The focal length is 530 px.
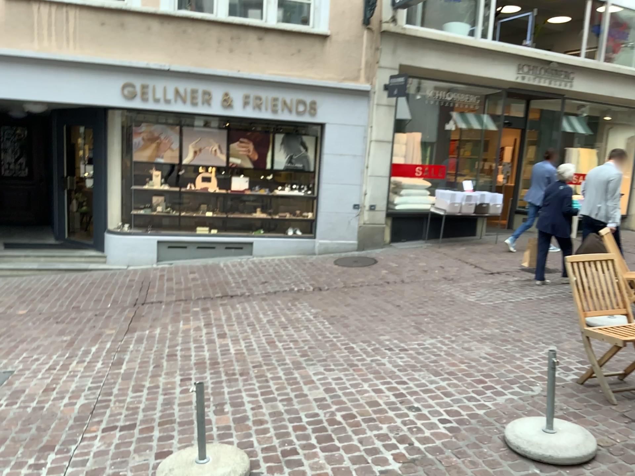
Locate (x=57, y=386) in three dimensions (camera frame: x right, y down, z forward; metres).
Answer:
(-1.95, 1.13, 4.04)

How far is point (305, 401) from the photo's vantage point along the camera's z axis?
3523mm

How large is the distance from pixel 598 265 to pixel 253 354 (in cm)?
280

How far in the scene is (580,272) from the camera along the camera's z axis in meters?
3.89

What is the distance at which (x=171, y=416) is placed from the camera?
11.1 ft

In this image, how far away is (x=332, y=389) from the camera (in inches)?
146

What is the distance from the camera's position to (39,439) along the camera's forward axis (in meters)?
3.19

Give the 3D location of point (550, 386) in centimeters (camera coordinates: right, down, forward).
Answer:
(117, 73, 260)

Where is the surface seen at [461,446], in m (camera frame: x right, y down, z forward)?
(0.81, 1.13, 2.88)

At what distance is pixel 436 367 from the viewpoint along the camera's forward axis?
4.09m

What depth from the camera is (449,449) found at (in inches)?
113

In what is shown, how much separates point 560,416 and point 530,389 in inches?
17.5

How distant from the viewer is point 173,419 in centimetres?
336

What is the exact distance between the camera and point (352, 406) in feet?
11.2
